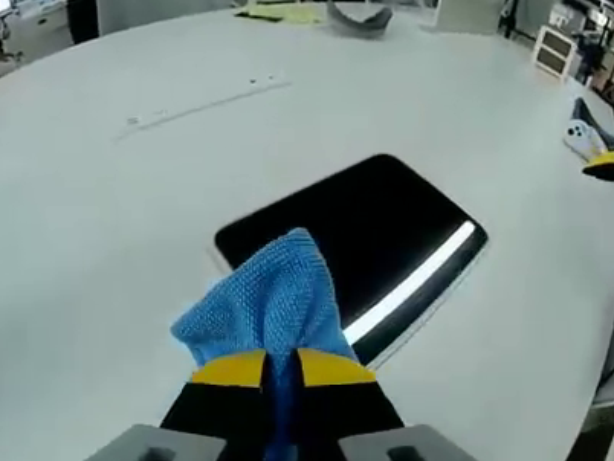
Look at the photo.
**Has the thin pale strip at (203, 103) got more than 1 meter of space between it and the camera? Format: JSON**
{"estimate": false}

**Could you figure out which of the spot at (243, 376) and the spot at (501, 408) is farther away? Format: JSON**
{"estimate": "spot at (501, 408)"}

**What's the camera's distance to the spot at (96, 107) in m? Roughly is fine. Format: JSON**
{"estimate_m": 0.40}

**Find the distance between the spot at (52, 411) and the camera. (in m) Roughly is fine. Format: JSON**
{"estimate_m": 0.15}

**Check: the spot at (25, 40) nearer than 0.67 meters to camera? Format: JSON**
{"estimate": false}

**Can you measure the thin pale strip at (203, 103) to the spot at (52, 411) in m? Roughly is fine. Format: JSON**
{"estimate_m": 0.42}

